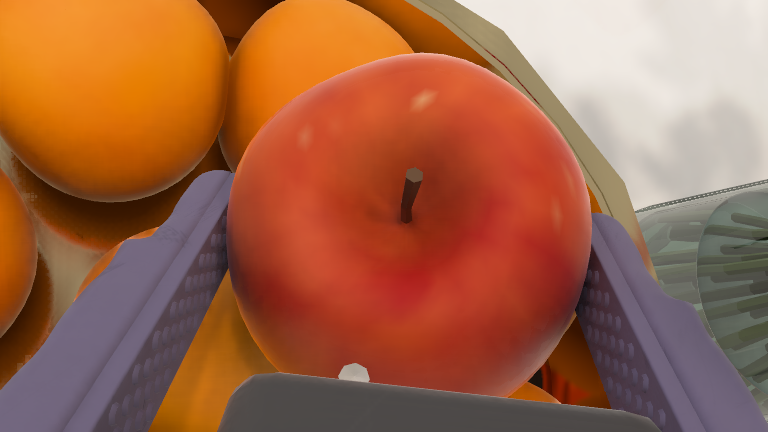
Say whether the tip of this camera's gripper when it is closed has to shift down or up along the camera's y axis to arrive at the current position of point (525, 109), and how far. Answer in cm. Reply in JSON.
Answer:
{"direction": "up", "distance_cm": 2.2}

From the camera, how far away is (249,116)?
0.232m

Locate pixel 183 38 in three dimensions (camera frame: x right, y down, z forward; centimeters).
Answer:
(-6.3, -5.6, 22.0)

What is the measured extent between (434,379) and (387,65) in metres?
0.060

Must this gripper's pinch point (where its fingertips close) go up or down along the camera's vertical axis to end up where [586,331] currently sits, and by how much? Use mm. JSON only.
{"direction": "down", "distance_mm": 22}

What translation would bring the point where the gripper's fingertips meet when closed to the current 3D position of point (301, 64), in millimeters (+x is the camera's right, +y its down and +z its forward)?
(-32, -51, 58)

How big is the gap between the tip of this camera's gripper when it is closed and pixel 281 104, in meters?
0.079

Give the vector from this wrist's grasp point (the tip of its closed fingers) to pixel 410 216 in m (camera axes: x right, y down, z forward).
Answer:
(0.000, -0.002, -0.036)

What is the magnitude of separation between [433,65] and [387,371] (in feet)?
0.189

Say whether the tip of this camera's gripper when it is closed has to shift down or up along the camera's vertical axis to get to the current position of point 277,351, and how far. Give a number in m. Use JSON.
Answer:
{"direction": "down", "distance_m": 0.024}

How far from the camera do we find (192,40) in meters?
0.223

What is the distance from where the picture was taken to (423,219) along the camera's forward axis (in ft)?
0.437

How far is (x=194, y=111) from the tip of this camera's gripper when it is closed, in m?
0.092

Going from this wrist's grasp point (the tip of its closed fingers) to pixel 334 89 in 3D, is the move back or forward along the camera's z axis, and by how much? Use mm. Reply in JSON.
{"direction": "back", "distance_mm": 33}

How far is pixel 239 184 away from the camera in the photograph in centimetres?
13.6

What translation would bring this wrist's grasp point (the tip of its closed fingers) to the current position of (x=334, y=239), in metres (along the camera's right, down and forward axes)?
(-0.014, 0.002, -0.043)

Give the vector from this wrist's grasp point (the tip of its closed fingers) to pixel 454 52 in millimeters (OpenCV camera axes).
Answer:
(22, -65, 102)

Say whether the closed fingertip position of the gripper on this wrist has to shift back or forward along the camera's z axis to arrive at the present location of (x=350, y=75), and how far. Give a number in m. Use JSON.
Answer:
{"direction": "back", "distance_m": 0.030}

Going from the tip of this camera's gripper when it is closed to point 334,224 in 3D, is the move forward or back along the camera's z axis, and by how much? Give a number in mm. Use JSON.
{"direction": "back", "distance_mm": 41}

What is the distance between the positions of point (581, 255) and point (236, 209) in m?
0.066
